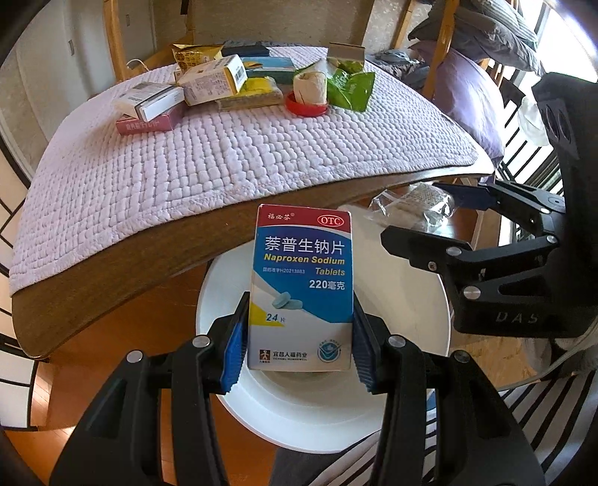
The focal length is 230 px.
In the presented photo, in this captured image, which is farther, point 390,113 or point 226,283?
point 390,113

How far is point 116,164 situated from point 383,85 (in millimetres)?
414

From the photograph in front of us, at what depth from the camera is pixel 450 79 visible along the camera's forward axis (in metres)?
0.557

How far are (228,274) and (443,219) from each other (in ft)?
0.632

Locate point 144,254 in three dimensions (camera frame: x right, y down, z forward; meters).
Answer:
(-0.103, 0.007, 0.131)

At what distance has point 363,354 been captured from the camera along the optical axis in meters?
0.078

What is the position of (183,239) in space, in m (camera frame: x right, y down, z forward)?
(-0.075, -0.003, 0.140)

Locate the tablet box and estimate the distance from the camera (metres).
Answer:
(303,288), 0.095 metres

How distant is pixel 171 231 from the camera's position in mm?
142

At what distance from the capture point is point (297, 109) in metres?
0.206

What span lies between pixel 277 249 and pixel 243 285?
0.149 m

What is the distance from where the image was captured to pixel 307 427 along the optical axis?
0.595 ft

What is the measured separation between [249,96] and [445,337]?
0.340 m

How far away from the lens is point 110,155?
163 millimetres

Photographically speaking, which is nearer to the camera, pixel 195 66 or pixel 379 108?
pixel 195 66

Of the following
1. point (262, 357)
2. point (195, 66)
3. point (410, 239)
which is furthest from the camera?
point (195, 66)

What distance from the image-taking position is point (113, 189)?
5.77 inches

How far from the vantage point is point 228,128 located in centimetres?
19.3
